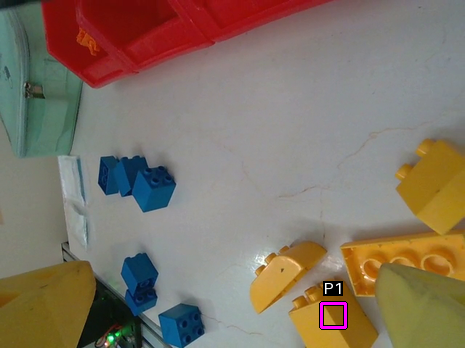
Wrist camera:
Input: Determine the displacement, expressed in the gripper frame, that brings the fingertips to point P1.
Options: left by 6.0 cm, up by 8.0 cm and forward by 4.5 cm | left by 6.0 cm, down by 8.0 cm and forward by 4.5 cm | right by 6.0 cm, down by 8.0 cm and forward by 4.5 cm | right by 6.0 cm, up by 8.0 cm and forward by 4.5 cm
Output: right by 6.0 cm, down by 8.0 cm and forward by 4.5 cm
